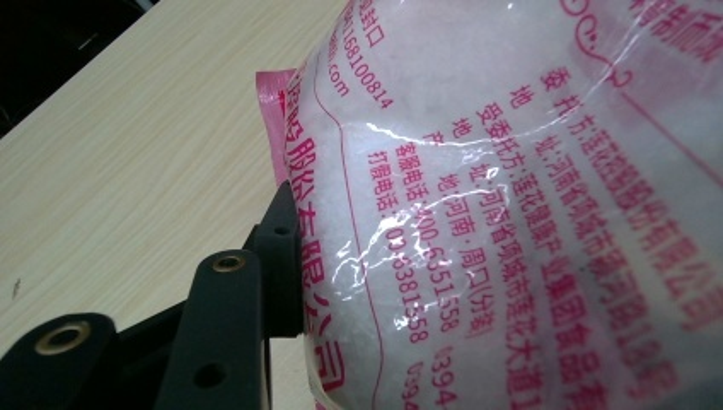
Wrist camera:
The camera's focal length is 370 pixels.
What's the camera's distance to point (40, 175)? I'd estimate 331mm.
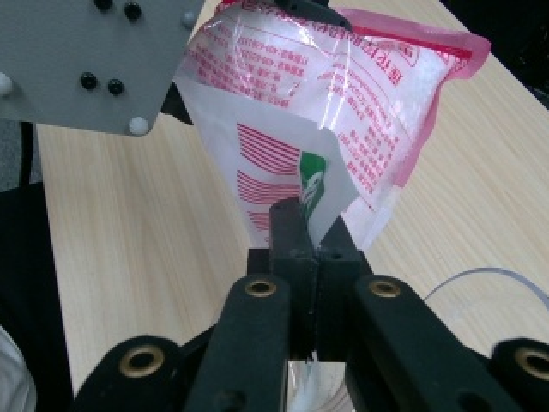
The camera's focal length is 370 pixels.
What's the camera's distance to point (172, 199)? I'd estimate 313mm.
